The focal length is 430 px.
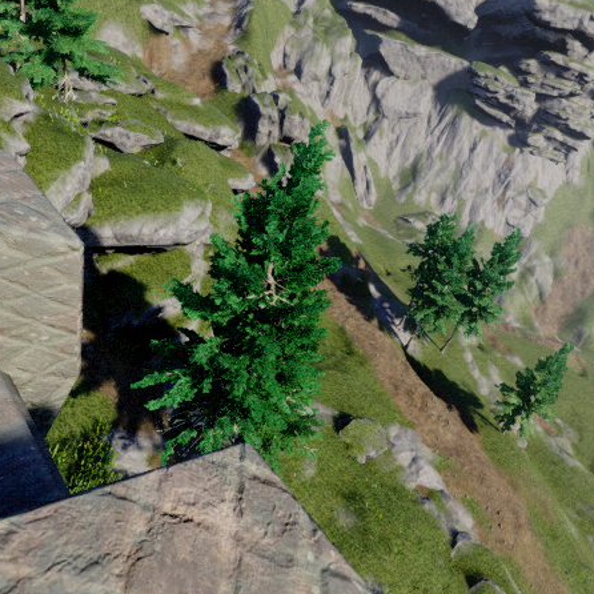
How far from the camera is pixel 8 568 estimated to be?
114 centimetres

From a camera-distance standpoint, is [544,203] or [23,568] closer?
[23,568]

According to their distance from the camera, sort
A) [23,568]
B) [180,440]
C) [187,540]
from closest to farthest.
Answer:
[23,568] < [187,540] < [180,440]

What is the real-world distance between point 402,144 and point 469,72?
16737mm

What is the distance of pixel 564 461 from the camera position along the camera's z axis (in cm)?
3995

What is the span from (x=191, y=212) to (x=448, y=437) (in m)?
25.1

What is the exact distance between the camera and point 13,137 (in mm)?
14838

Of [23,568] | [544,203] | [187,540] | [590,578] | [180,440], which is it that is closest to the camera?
[23,568]

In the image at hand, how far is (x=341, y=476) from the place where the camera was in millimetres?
22590

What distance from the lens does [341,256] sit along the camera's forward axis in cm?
4338

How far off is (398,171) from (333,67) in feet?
68.4

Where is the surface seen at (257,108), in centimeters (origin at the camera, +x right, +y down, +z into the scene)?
(-421, -2115, 4678)

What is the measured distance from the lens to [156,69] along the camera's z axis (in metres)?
50.5

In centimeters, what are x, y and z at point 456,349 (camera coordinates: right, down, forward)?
(1820, 585, 4718)

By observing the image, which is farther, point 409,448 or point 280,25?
point 280,25

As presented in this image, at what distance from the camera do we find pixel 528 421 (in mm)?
33340

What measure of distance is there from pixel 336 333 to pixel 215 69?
37853mm

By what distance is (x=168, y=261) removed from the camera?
22.1 metres

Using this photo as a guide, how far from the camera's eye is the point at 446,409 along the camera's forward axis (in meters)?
36.3

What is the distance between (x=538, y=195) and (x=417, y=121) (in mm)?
25936

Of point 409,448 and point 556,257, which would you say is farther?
point 556,257

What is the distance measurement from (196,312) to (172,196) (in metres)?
9.68

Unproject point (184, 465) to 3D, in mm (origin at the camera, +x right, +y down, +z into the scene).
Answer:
(-403, 613, 1691)
